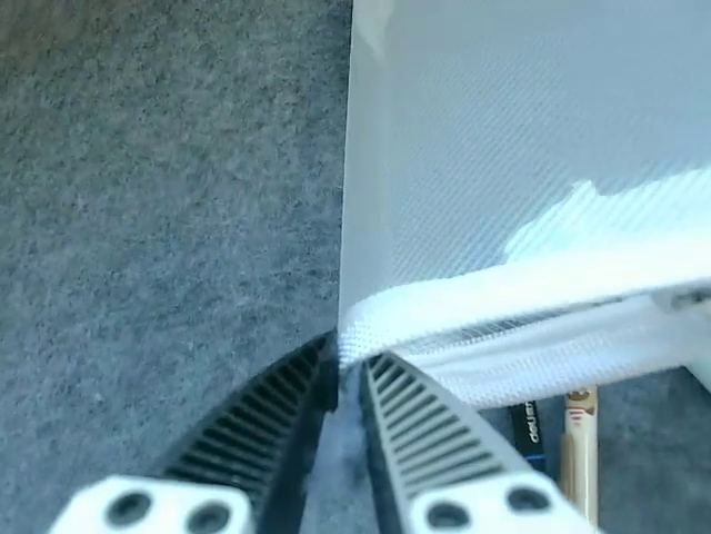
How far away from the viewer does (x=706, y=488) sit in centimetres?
16.8

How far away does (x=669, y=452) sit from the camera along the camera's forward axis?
0.173 m

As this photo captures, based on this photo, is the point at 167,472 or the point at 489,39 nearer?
the point at 167,472

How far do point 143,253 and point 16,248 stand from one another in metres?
0.092

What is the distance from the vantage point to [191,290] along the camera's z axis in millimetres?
248

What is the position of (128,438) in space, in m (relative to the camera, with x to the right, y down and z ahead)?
(-0.109, 0.082, 0.242)

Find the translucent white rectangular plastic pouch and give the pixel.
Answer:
[523, 168]

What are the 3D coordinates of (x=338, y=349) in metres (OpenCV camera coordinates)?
(-0.005, 0.021, 0.129)

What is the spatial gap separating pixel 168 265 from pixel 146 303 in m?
0.022

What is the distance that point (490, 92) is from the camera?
21.6 cm

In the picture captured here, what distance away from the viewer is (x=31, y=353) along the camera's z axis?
27.2 cm

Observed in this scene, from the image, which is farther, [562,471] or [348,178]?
[348,178]

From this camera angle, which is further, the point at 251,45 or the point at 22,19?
the point at 22,19

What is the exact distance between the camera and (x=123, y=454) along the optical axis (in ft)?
0.792

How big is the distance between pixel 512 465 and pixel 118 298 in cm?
23.4

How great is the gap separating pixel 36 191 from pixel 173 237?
0.107 meters

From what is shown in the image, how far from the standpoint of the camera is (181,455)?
8.6 cm

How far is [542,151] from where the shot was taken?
0.658ft
